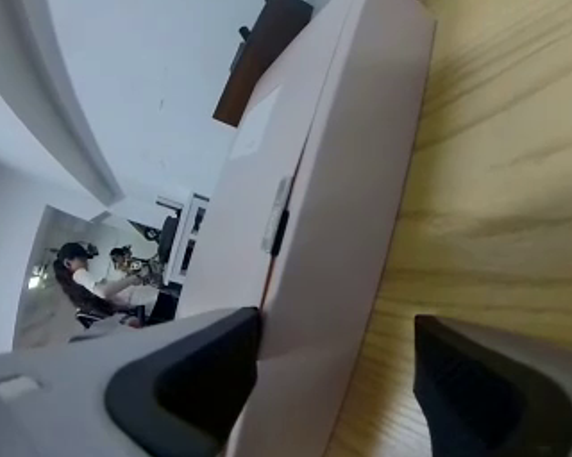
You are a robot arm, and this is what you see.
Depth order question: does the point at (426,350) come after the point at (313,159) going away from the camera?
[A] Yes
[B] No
[B]
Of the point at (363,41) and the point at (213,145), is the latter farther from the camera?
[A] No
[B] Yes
[B]
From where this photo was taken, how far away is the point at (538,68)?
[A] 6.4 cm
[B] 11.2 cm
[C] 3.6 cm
[A]
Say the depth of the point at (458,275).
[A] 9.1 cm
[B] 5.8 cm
[A]
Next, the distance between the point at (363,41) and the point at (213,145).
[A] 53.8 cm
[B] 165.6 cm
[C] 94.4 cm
[C]
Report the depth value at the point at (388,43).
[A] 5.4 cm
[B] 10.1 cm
[B]
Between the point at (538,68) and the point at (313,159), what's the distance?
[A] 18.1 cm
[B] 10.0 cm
[B]
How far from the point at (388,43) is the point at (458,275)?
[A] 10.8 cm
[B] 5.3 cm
[A]
